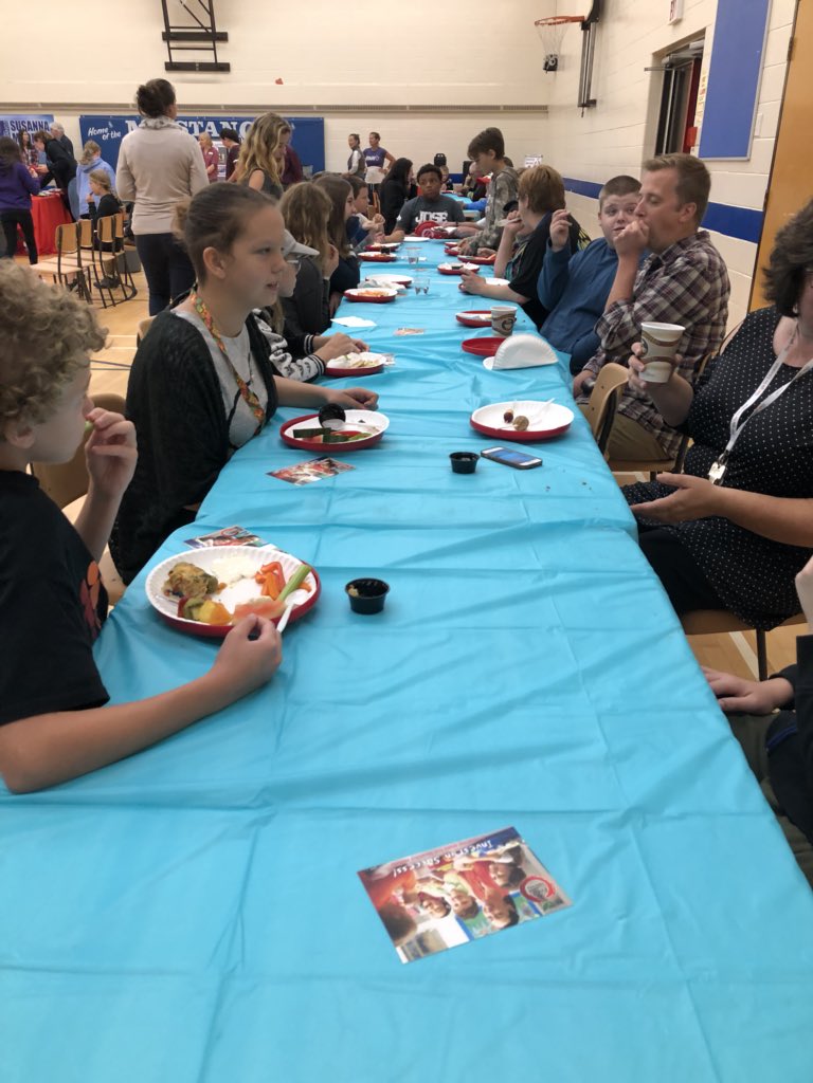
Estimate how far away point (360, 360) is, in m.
2.755
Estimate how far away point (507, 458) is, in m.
1.939
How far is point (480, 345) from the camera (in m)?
2.973
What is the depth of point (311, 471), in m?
1.866
